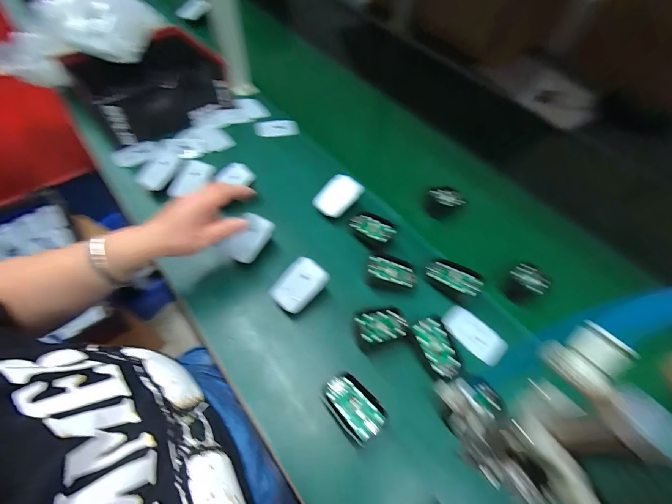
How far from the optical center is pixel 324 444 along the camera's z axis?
0.346 m

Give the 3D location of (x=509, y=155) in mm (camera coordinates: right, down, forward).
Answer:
(419, -232, 733)

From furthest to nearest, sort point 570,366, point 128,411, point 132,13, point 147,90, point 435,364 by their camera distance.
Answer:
1. point 132,13
2. point 147,90
3. point 435,364
4. point 128,411
5. point 570,366

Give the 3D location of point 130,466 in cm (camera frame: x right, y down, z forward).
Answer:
(-13.3, 13.9, 19.7)

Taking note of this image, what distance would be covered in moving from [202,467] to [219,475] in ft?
0.052

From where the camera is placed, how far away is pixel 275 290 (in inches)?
15.65

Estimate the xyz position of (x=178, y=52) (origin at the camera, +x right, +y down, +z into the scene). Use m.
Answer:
(-0.322, -0.408, 0.625)

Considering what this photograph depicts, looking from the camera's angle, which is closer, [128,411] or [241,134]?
[128,411]

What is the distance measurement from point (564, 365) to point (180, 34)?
30.84 inches

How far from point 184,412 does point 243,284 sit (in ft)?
0.690

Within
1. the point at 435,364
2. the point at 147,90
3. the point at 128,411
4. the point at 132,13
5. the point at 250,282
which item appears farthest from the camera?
the point at 132,13

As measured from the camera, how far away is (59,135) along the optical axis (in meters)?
1.102

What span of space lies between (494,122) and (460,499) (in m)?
0.725

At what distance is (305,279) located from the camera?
399 mm

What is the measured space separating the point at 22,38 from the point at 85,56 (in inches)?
4.16

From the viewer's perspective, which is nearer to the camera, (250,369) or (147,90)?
(250,369)

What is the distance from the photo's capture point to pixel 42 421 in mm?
179

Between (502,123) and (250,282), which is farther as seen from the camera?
(502,123)

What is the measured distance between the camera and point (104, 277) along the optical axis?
33.4 centimetres

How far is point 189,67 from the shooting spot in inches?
25.60

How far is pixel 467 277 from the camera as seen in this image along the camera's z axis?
1.386 feet

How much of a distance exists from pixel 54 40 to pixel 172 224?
0.539m

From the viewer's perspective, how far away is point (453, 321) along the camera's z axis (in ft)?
1.380
